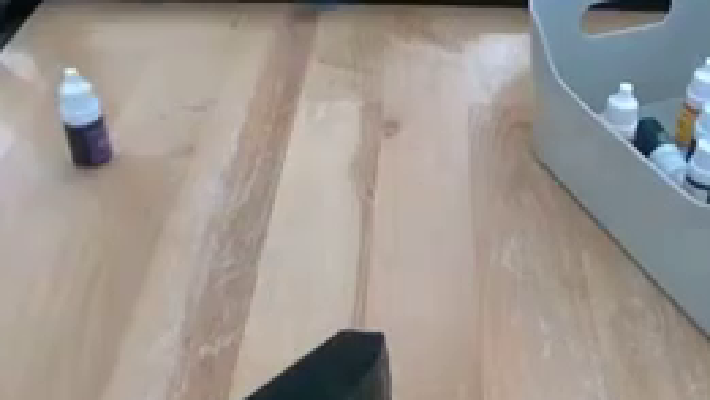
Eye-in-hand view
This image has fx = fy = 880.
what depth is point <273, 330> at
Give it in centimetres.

35.7 cm.

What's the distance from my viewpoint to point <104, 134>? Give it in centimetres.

45.4 cm.

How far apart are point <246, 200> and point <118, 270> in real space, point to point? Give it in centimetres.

6.8 cm.

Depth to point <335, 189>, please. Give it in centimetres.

43.3 cm.

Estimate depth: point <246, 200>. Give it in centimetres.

42.8 cm.

